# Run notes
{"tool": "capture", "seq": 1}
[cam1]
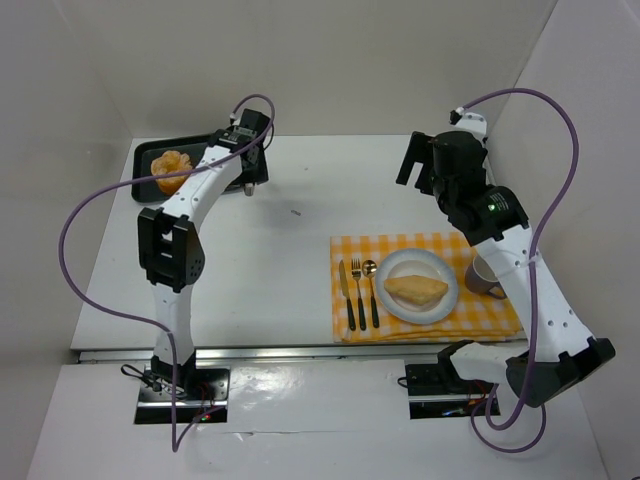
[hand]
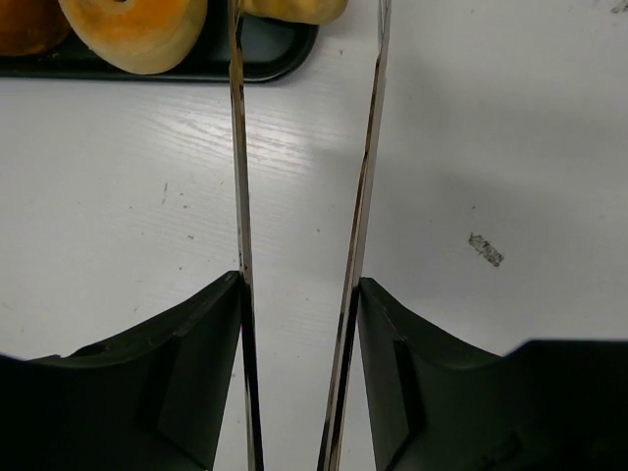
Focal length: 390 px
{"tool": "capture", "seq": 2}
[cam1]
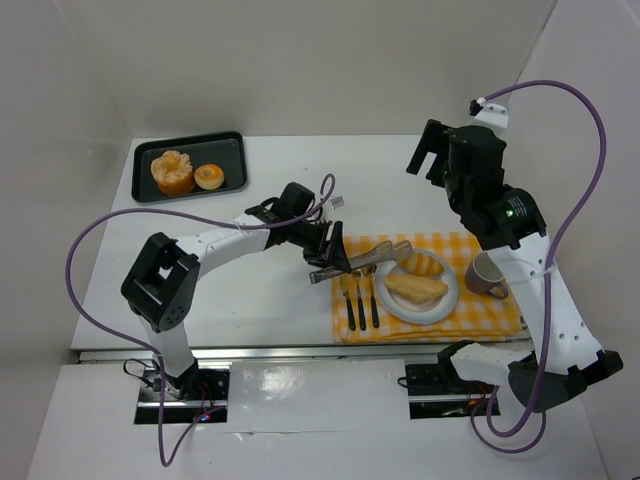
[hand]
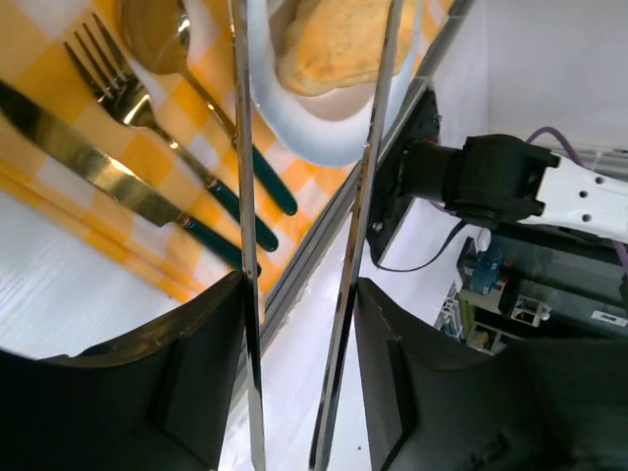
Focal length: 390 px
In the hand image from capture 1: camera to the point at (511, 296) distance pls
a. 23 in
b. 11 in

b

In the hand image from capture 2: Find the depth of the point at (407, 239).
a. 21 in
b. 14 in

a

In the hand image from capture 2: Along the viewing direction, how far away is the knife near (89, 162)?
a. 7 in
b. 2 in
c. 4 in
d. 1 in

a

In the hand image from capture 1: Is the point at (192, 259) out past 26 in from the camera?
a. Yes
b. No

b

